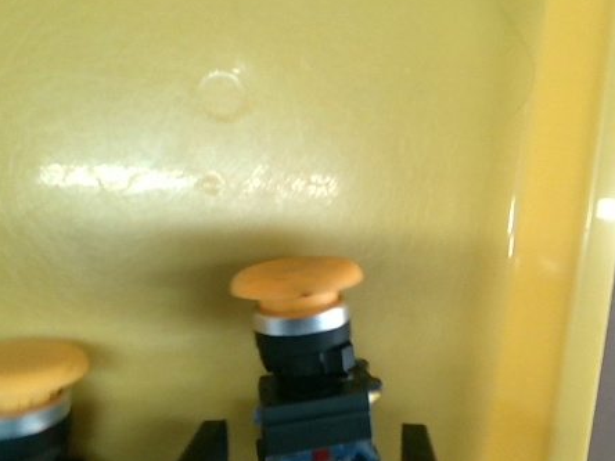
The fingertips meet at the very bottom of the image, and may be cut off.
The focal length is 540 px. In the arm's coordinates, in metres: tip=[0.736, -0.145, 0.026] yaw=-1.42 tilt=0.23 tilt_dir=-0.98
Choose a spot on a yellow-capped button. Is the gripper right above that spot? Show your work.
Yellow-capped button: at (310, 402)
Where the gripper would land: (317, 453)
Gap right in the image ≈ -0.003 m
Gap up in the image ≈ 0.018 m
Image right, in the arm's axes = (cos(yaw), sin(yaw)) = (cos(-1.42), sin(-1.42)) = (0.150, -0.989)
Image up, in the arm's axes = (-sin(yaw), cos(yaw)) = (0.989, 0.150)
Move = gap right * image right + gap up * image up = -0.003 * (0.150, -0.989) + 0.018 * (0.989, 0.150) = (0.017, 0.006) m
New position = tip + move = (0.736, -0.145) + (0.017, 0.006) = (0.753, -0.139) m
Length of the move = sqrt(0.017^2 + 0.006^2) = 0.018 m
Lined up (within 0.02 m)? 0.018 < 0.02, so yes
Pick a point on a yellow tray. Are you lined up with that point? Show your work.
Yellow tray: at (571, 201)
Where the gripper would land: (317, 453)
Gap right in the image ≈ 0.091 m
Gap up in the image ≈ 0.077 m
Image right, in the arm's axes = (cos(yaw), sin(yaw)) = (cos(-1.42), sin(-1.42)) = (0.150, -0.989)
Image up, in the arm's axes = (-sin(yaw), cos(yaw)) = (0.989, 0.150)
Move = gap right * image right + gap up * image up = 0.091 * (0.150, -0.989) + 0.077 * (0.989, 0.150) = (0.090, -0.078) m
New position = tip + move = (0.736, -0.145) + (0.090, -0.078) = (0.826, -0.223) m
Length of the move = sqrt(0.090^2 + (-0.078)^2) = 0.119 m
Lined up (within 0.02 m)? 0.119 >= 0.02, so no
